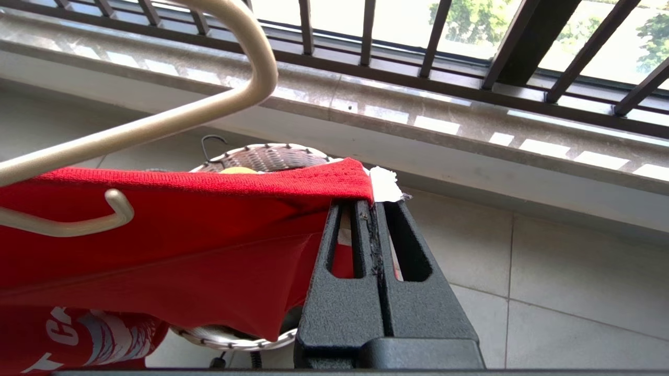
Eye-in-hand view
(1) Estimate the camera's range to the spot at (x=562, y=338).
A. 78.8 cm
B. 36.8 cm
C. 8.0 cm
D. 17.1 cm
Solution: A
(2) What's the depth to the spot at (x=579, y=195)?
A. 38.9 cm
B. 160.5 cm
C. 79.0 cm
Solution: C
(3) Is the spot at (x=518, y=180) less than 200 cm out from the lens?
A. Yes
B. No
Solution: A
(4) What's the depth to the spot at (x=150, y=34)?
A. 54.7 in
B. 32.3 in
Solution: B
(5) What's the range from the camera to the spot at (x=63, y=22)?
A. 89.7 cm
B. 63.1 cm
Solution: A
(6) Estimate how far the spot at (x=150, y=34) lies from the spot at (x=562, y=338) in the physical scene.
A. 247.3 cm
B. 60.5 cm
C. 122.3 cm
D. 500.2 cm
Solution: C
